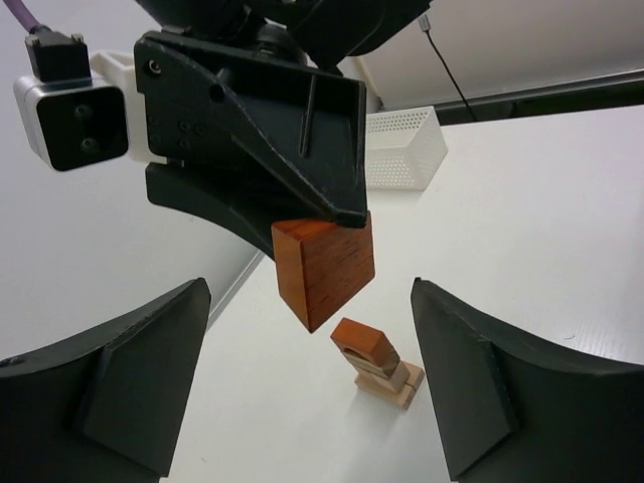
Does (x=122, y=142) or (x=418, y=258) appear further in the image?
(x=418, y=258)

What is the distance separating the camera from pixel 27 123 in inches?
6.93

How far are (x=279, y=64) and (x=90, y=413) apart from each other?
0.145m

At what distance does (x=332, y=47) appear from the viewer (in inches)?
8.51

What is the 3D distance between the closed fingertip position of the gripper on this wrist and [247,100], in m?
0.084

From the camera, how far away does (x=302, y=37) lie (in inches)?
8.32

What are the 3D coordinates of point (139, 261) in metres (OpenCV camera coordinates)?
(-0.337, 0.034, 0.709)

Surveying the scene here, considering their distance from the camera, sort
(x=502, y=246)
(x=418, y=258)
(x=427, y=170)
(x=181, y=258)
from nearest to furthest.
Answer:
(x=502, y=246), (x=418, y=258), (x=427, y=170), (x=181, y=258)

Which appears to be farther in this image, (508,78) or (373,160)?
(508,78)

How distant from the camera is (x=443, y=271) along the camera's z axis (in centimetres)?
57.0

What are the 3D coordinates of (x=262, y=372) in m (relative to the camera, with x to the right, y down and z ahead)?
(-0.097, 0.198, 0.595)

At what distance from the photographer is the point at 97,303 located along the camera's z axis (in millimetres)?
662

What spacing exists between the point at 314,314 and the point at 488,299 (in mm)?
444

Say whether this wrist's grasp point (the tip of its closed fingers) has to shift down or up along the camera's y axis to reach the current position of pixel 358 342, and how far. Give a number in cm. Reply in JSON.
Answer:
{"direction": "down", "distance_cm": 9.0}

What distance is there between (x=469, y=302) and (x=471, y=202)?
0.640 ft

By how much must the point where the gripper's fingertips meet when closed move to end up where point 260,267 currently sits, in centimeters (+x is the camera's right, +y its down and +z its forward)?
(-12.4, 3.2, 63.7)

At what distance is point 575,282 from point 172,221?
0.658m

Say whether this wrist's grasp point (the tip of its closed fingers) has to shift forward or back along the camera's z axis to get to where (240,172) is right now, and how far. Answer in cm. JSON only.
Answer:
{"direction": "forward", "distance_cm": 5.2}

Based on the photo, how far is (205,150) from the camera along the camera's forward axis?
7.76 inches

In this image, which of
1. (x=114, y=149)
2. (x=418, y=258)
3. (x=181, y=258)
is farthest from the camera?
(x=181, y=258)

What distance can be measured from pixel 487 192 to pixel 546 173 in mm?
90

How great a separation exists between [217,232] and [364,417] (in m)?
0.497

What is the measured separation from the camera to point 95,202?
64.7 cm

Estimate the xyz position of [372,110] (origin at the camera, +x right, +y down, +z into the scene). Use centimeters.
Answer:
(13.9, -39.1, 116.7)

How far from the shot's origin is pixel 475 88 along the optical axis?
3.228 feet

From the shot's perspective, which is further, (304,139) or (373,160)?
(373,160)

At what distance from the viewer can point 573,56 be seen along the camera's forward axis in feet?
2.684
